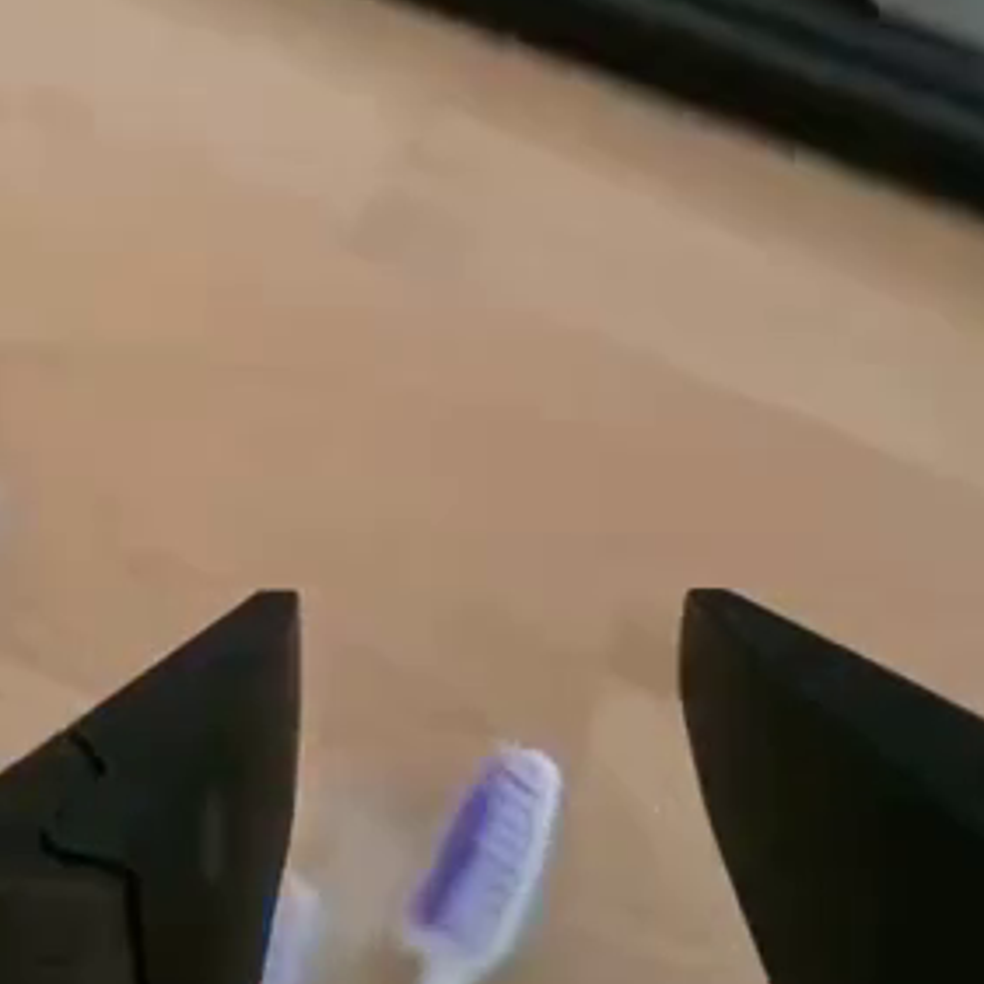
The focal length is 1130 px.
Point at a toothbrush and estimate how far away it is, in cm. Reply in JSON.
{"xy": [481, 887], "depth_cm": 16.6}
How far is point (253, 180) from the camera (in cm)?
22.1
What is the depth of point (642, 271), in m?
0.223
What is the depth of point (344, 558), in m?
0.188
